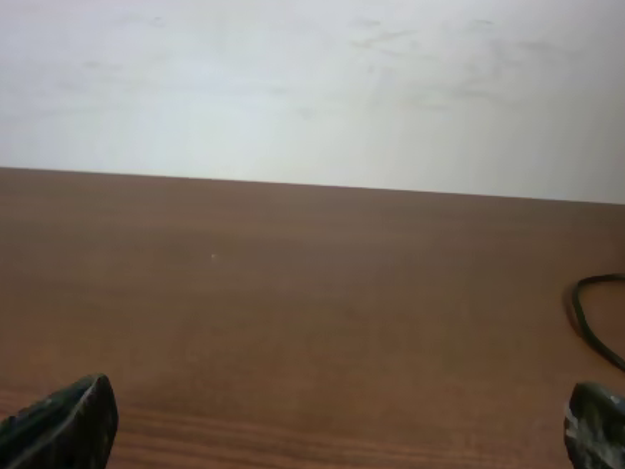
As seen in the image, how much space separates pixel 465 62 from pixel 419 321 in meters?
0.326

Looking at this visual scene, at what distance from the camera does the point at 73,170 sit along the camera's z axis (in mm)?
685

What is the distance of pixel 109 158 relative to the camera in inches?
26.20

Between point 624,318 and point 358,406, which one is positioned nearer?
point 358,406

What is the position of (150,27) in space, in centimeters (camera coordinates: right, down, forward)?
(-19.3, -24.8, 57.2)

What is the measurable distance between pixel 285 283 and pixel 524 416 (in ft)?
0.752

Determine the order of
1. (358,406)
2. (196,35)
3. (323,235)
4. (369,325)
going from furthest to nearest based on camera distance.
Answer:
(196,35) → (323,235) → (369,325) → (358,406)

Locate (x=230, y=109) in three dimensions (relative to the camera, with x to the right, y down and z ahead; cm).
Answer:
(-10.3, -16.1, 60.6)

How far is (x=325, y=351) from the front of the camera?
0.356 metres

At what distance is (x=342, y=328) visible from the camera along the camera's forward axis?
0.380 meters

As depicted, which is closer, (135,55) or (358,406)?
(358,406)

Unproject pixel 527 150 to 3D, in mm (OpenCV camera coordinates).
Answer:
(274, -107, 573)

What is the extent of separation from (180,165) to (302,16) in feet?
0.847

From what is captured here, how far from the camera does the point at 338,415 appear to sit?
30.3cm

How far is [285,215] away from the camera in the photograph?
0.561 m

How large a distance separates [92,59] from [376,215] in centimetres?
40.7

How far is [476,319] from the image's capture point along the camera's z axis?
1.267 ft

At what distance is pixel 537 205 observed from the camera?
0.585m

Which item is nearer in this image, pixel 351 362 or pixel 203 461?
pixel 203 461

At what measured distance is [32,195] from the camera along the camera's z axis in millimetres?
612

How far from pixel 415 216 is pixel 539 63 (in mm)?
229

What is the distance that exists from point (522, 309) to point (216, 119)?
436 mm

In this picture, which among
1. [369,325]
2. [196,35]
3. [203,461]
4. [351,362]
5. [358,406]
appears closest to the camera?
[203,461]
